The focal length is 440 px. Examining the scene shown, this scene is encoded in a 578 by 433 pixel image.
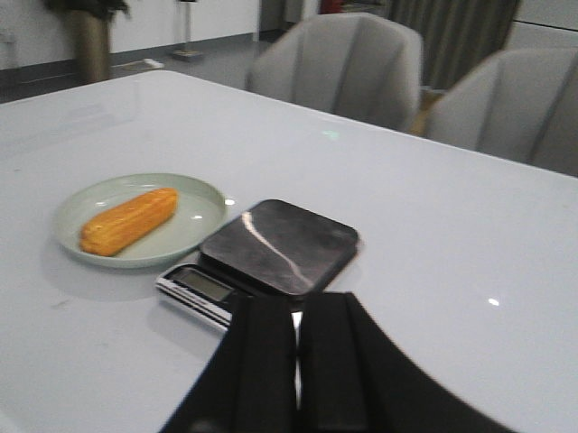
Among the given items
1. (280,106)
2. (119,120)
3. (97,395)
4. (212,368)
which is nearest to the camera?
(212,368)

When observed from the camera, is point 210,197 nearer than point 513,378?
No

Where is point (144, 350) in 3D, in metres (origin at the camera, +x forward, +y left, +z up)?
(0.393, 0.125, -0.127)

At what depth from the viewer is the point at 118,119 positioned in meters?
0.863

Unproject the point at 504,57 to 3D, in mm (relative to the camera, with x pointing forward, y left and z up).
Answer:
(1057, -513, 351)

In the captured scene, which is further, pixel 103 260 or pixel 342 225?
pixel 342 225

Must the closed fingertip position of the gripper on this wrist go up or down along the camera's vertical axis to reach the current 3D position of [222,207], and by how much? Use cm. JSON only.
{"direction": "up", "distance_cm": 3.0}

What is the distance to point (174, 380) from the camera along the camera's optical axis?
0.370 meters

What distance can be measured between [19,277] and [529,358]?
50.9 cm

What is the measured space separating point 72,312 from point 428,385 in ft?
1.388

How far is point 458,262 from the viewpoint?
540mm

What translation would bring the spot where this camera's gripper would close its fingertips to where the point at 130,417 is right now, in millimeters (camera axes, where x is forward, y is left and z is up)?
(222, 121, -128)

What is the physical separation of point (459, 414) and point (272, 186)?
61.2 cm

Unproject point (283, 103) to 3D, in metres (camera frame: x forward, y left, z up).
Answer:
(1.032, 0.007, 0.239)

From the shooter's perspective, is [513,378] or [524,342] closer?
[513,378]

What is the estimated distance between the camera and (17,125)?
800 millimetres

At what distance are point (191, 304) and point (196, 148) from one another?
1.359 ft

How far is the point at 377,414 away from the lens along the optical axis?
0.070 m

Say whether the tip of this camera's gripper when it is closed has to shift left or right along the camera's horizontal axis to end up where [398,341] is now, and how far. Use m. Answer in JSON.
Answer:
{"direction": "right", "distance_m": 0.104}

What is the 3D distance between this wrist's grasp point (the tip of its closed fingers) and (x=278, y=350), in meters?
0.030

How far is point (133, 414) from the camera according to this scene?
341 mm

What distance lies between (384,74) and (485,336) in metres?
0.860

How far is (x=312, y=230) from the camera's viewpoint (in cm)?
50.4

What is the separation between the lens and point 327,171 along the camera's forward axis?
73.3 cm

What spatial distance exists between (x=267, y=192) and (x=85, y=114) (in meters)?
0.453

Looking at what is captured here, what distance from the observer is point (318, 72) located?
1.261 m

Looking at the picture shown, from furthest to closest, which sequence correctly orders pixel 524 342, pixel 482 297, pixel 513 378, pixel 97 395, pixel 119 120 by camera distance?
pixel 119 120 > pixel 482 297 > pixel 524 342 > pixel 513 378 > pixel 97 395
